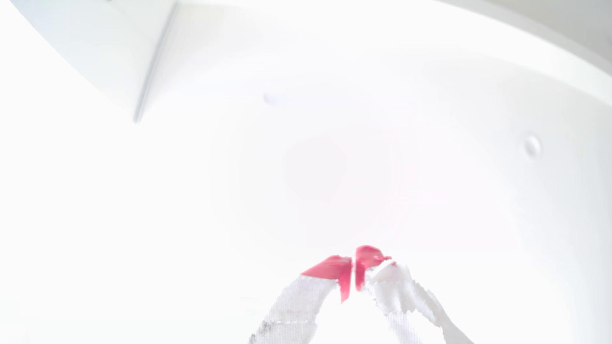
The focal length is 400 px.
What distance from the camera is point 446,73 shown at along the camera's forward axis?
0.279 meters

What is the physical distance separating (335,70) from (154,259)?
18.7cm

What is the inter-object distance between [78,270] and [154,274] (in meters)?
0.076

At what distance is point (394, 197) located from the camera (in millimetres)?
267

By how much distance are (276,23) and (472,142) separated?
17.0 cm

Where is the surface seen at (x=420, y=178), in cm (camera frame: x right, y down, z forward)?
(6.9, -0.1, 26.9)

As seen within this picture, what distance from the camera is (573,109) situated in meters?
0.283

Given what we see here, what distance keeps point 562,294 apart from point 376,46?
26.5cm

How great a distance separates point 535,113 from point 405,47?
0.124 m

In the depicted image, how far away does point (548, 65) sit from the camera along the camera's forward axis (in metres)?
0.276

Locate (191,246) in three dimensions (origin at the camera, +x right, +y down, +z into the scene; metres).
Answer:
(-0.089, 0.046, 0.255)

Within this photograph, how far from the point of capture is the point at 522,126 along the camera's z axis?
0.279m

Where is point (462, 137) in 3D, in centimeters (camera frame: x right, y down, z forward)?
(10.4, -3.1, 27.5)

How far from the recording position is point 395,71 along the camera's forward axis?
275mm

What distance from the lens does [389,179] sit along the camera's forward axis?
268mm

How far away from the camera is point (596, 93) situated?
0.927 feet

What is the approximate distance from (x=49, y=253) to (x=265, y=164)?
0.654ft

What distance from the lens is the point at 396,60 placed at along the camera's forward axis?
10.85 inches
